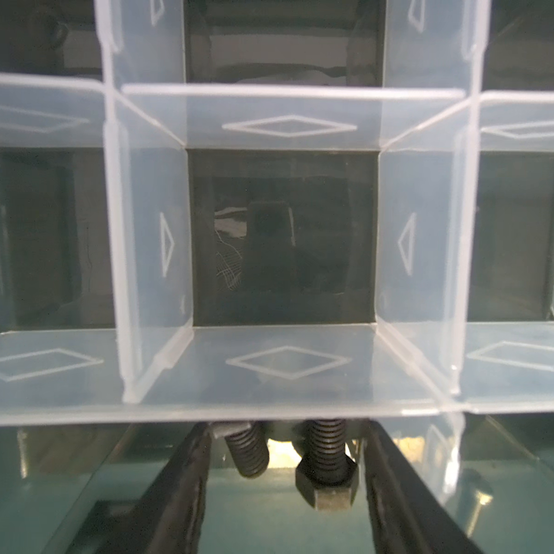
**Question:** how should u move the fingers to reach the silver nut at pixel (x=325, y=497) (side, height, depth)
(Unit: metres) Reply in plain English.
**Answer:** For the jaws to reach the silver nut at pixel (x=325, y=497), they need to travel 0.015 m to the right, 0.028 m down and 0.003 m forward.

